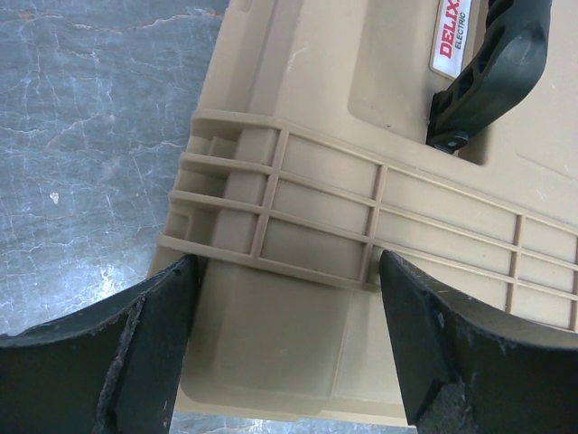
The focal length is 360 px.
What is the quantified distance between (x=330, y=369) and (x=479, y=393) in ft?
0.263

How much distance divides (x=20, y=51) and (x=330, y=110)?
0.303 metres

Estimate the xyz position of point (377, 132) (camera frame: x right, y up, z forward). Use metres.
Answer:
(0.037, 0.038, 0.156)

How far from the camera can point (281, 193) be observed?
0.464ft

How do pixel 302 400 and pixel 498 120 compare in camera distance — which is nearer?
pixel 302 400

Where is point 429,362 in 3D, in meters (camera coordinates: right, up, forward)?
(0.037, -0.039, 0.095)

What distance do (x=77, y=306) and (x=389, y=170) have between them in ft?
0.930

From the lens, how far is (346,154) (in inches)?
5.92

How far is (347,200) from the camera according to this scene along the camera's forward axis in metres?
0.149

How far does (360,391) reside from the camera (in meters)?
0.147

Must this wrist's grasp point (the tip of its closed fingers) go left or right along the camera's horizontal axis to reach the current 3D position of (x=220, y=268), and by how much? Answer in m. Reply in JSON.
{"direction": "left", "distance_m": 0.027}

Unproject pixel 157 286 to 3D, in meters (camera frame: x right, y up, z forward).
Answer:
(-0.042, -0.021, 0.107)

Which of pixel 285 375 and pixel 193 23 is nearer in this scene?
pixel 285 375

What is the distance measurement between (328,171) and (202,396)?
0.100 m

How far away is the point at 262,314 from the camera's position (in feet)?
0.448

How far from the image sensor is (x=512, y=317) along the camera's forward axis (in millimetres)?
84

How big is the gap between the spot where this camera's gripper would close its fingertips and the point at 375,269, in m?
0.037

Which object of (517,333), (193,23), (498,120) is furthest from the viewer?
(193,23)

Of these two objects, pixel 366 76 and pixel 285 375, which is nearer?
pixel 285 375

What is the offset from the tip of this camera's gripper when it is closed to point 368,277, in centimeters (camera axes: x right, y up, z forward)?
(3.4, -0.5, 0.1)

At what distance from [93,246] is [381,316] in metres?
0.262

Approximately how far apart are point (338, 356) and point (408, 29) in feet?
0.585

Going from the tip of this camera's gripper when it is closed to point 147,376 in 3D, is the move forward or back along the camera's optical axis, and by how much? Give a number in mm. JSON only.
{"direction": "back", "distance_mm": 53}

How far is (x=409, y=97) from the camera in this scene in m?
0.193

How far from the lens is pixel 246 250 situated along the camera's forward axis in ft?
0.447

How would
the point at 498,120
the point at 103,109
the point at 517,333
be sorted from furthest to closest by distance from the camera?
the point at 103,109 → the point at 498,120 → the point at 517,333

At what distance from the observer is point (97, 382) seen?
2.82 inches
